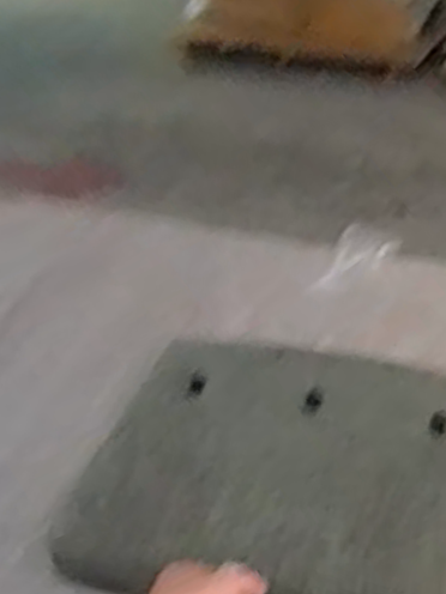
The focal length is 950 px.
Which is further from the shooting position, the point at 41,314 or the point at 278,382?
the point at 41,314

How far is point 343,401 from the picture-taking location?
3.630 feet

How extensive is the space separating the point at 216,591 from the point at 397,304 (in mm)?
800

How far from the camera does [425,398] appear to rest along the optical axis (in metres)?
1.108

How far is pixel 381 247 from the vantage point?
1506 millimetres

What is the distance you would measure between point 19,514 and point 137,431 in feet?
0.547

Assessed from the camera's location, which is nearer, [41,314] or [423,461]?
[423,461]

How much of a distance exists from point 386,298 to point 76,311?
0.455m

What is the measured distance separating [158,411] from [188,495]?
0.183m

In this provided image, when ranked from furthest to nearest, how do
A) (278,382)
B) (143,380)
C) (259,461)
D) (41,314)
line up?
(41,314) → (143,380) → (278,382) → (259,461)

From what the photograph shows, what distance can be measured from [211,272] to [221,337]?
21.3cm

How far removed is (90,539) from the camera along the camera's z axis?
1024 millimetres

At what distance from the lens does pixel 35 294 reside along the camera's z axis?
143.9cm

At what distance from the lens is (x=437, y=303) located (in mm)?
1414

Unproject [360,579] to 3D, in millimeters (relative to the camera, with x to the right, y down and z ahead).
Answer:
(131, 270, 897)

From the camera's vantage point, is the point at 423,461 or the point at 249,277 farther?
the point at 249,277

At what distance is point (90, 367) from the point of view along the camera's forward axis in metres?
1.368

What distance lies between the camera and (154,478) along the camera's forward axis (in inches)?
42.82

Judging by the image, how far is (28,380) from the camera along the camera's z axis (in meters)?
1.384

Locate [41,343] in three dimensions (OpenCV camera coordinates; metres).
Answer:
(-0.256, 0.067, 1.403)

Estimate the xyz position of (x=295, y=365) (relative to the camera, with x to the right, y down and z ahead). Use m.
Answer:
(0.089, 0.085, 1.167)

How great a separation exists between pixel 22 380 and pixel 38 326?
0.083 m

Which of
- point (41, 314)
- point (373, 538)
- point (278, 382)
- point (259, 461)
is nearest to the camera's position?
point (373, 538)
